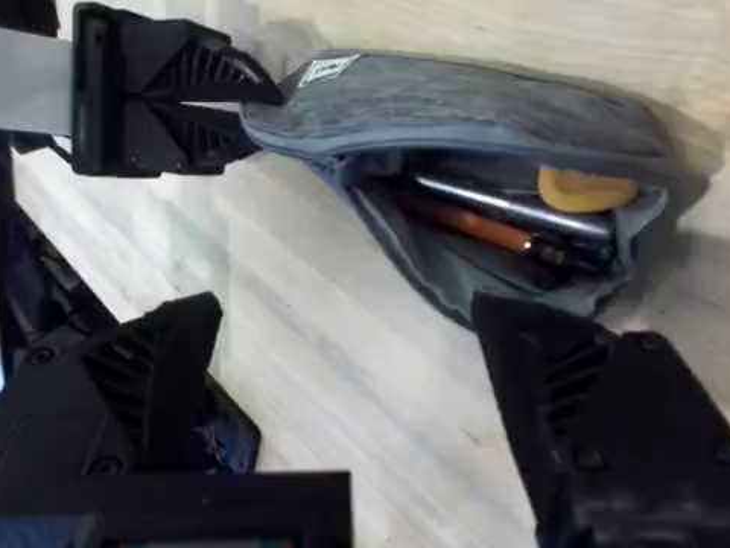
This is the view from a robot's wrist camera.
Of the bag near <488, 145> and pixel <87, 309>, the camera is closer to the bag near <488, 145>.
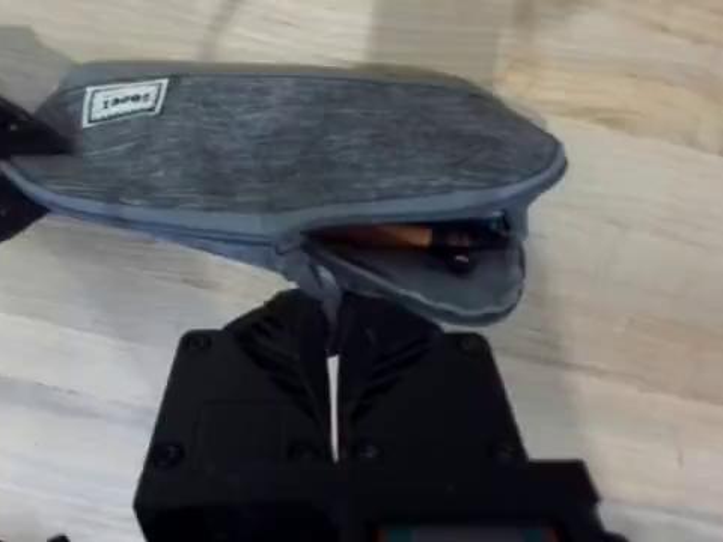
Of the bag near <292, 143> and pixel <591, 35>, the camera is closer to the bag near <292, 143>.
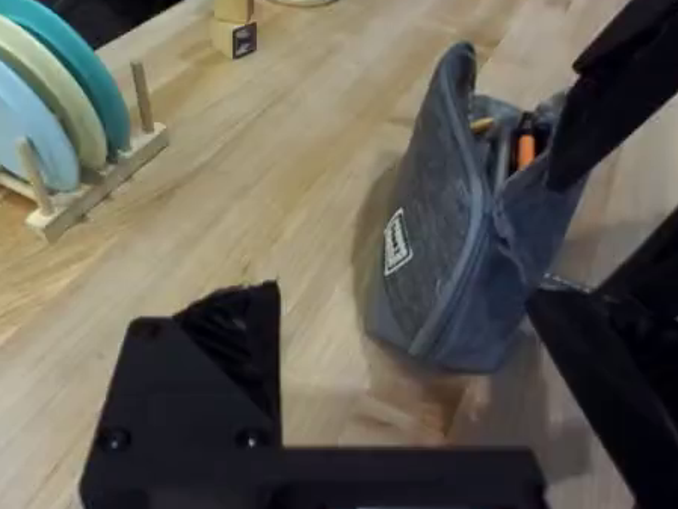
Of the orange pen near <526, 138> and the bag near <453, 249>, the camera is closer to the bag.
